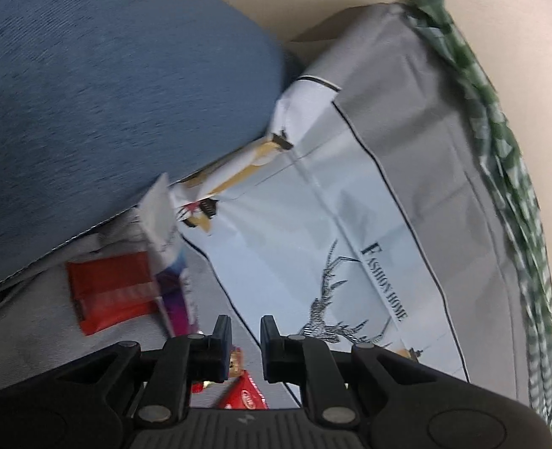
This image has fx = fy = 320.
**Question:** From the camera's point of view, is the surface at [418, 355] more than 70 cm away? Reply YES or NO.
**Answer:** NO

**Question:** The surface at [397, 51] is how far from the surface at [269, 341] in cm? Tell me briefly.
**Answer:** Straight line: 42.1 cm.

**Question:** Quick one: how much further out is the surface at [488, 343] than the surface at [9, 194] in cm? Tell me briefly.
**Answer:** 40.0 cm.

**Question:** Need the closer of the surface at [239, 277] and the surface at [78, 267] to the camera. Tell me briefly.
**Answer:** The surface at [78, 267] is the nearer one.

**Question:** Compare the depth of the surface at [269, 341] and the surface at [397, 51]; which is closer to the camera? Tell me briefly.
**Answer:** The surface at [269, 341] is nearer.

